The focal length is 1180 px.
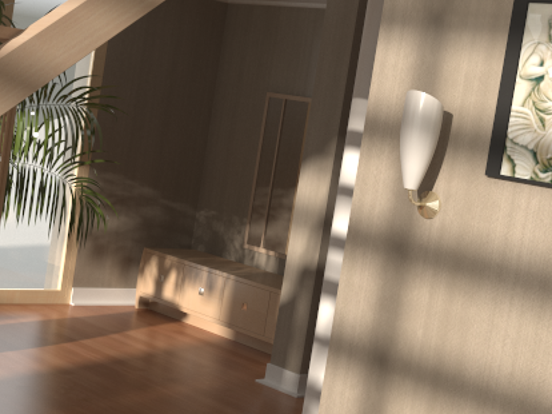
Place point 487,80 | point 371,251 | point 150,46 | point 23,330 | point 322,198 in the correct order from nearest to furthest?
point 487,80 → point 371,251 → point 322,198 → point 23,330 → point 150,46

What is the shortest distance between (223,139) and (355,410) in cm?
563

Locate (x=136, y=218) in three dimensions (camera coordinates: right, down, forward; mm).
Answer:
(-1046, 84, 8829)

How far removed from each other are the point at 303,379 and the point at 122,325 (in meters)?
1.72

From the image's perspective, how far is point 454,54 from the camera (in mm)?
3380

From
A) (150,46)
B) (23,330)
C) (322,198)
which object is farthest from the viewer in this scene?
(150,46)

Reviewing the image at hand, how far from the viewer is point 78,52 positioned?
2.85 m

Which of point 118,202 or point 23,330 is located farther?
point 118,202

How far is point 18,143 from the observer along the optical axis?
6.20 metres

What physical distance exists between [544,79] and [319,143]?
3.74 m

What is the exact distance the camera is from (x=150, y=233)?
8.95m

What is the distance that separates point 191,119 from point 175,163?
361 mm

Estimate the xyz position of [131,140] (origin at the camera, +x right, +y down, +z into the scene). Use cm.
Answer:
(-107, -49, 868)

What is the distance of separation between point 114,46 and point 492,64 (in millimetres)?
5490

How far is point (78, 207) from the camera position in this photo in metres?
8.45

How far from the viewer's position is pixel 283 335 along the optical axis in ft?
22.9

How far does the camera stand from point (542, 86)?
3.15 meters

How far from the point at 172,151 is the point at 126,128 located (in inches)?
19.2

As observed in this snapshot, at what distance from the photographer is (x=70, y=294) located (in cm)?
853

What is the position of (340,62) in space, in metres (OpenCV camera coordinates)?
(0.37, -0.83, 6.78)

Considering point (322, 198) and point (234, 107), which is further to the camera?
point (234, 107)

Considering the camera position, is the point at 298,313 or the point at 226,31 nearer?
the point at 298,313

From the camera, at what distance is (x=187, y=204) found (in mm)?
9154
